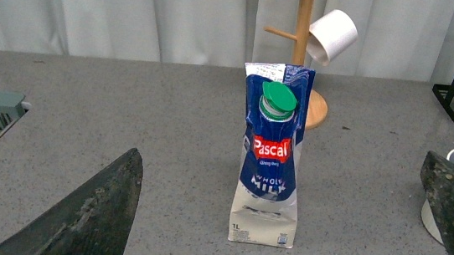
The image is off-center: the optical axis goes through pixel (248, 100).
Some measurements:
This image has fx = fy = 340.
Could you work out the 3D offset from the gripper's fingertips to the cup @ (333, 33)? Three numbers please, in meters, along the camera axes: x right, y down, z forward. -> 0.120, -0.123, 0.411
